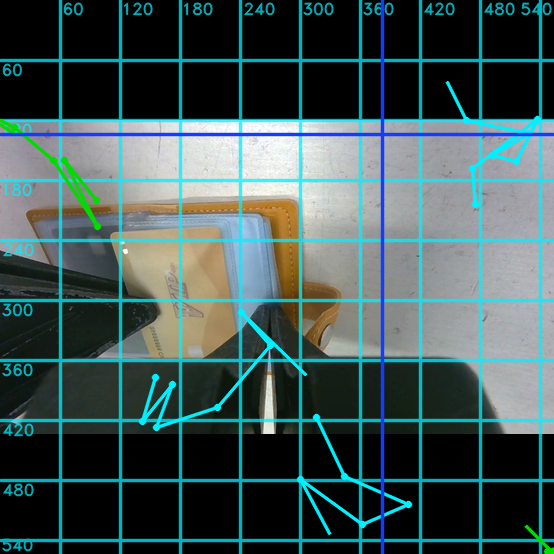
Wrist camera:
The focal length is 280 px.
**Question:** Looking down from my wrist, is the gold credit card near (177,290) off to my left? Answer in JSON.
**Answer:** {"value": true}

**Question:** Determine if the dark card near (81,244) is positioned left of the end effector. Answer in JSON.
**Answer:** {"value": true}

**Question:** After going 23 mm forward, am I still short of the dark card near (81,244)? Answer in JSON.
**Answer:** {"value": true}

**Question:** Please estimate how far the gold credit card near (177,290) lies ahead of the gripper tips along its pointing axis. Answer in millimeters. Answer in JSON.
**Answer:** {"value_mm": 8}

